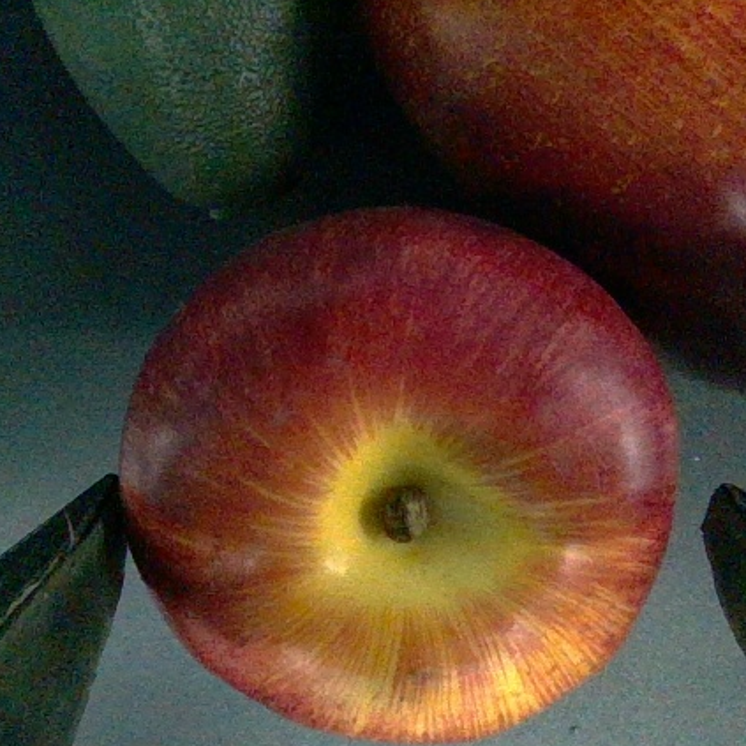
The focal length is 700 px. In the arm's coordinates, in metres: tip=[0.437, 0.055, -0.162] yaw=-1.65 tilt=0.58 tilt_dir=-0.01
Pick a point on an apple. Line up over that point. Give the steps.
Apple: at (402, 473)
Spot straight below the gripper: (413, 506)
Error right in the picture ≈ -0.003 m
Error up in the picture ≈ 0.007 m
Picture right, in the arm's axes = (cos(yaw), sin(yaw)) = (cos(-1.65), sin(-1.65)) = (-0.079, -0.997)
Picture up, in the arm's axes = (-sin(yaw), cos(yaw)) = (0.997, -0.079)
Move = error right × picture right + error up × picture up = -0.003 × (-0.079, -0.997) + 0.007 × (0.997, -0.079) = (0.007, 0.002) m
Goal = tip + move = (0.437, 0.055) + (0.007, 0.002) = (0.444, 0.057) m
Length of the move = √(0.007² + 0.002²) = 0.007 m
Already lined up (within 0.02 m)? 0.007 < 0.02, so yes
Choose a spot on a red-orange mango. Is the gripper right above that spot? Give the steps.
Red-orange mango: at (641, 113)
Spot straight below the gripper: (413, 506)
Error right in the picture ≈ 0.027 m
Error up in the picture ≈ 0.052 m
Picture right, in the arm's axes = (cos(yaw), sin(yaw)) = (cos(-1.65), sin(-1.65)) = (-0.079, -0.997)
Picture up, in the arm's axes = (-sin(yaw), cos(yaw)) = (0.997, -0.079)
Move = error right × picture right + error up × picture up = 0.027 × (-0.079, -0.997) + 0.052 × (0.997, -0.079) = (0.050, -0.031) m
Goal = tip + move = (0.437, 0.055) + (0.050, -0.031) = (0.487, 0.024) m
Length of the move = √(0.050² + (-0.031)²) = 0.059 m
Lined up (within 0.02 m)? 0.059 ≥ 0.02, so no
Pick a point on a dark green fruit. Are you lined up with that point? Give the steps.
Dark green fruit: at (173, 41)
Spot straight below the gripper: (413, 506)
Error right in the picture ≈ -0.035 m
Error up in the picture ≈ 0.064 m
Picture right, in the arm's axes = (cos(yaw), sin(yaw)) = (cos(-1.65), sin(-1.65)) = (-0.079, -0.997)
Picture up, in the arm's axes = (-sin(yaw), cos(yaw)) = (0.997, -0.079)
Move = error right × picture right + error up × picture up = -0.035 × (-0.079, -0.997) + 0.064 × (0.997, -0.079) = (0.067, 0.030) m
Goal = tip + move = (0.437, 0.055) + (0.067, 0.030) = (0.504, 0.085) m
Length of the move = √(0.067² + 0.030²) = 0.073 m
Lined up (within 0.02 m)? 0.073 ≥ 0.02, so no
